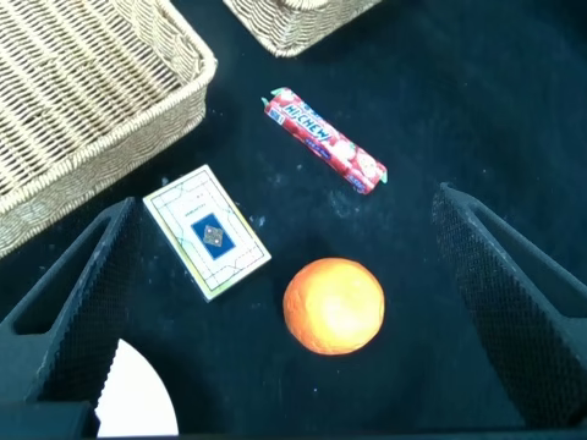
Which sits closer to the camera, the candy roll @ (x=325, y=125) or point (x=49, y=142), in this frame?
point (x=49, y=142)
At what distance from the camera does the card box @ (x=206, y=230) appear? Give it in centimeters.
30.6
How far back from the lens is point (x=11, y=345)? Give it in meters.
0.067
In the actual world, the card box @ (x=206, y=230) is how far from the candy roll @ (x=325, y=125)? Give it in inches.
5.9
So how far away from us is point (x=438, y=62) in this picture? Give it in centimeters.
46.8
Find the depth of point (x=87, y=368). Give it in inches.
3.1
